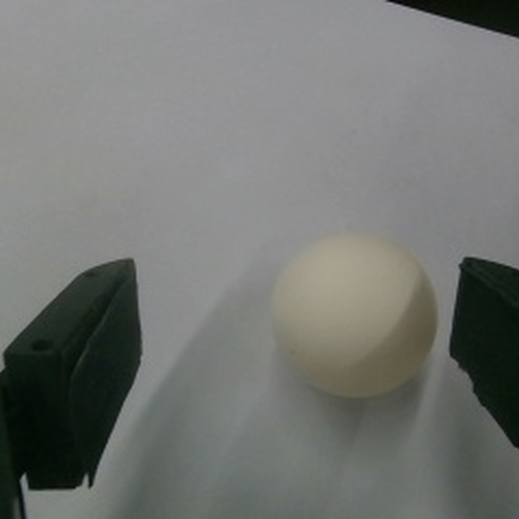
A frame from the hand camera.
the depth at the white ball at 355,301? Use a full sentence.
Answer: Seen from the camera, the white ball at 355,301 lies at a depth of 10.0cm.
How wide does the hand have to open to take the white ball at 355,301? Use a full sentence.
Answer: The breadth of the white ball at 355,301 is about 3.8cm.
